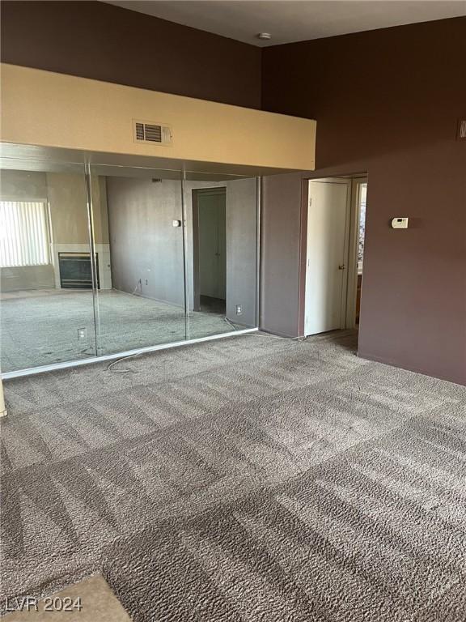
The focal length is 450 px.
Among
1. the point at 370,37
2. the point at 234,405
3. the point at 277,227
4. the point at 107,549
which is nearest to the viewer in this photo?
the point at 107,549

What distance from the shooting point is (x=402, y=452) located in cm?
336

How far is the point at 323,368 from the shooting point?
5203mm

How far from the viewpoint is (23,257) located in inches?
202

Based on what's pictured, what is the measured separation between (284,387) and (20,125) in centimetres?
343

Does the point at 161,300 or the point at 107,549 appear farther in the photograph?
the point at 161,300

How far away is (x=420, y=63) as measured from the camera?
4652 mm

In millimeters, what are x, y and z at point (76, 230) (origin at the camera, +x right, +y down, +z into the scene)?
(-1906, -980, 5465)

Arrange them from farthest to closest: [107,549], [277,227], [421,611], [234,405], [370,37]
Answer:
[277,227] > [370,37] > [234,405] > [107,549] > [421,611]

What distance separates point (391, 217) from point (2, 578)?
476cm

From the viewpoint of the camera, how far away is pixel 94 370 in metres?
5.14

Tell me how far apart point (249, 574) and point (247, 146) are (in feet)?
14.8

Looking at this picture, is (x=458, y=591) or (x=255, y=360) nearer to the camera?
(x=458, y=591)

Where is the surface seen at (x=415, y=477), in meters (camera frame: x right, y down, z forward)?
(1.23, 1.12, 3.03)

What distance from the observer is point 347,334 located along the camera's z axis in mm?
6730

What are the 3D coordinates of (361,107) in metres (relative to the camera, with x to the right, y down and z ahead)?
(1.50, -2.38, 5.24)

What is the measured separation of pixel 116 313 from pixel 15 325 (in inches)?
51.8

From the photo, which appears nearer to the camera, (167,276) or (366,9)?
(366,9)

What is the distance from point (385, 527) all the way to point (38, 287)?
14.7 ft

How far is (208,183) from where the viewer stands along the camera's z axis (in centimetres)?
702

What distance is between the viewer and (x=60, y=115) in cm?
402

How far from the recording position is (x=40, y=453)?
130 inches

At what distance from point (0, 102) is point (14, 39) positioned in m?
1.09
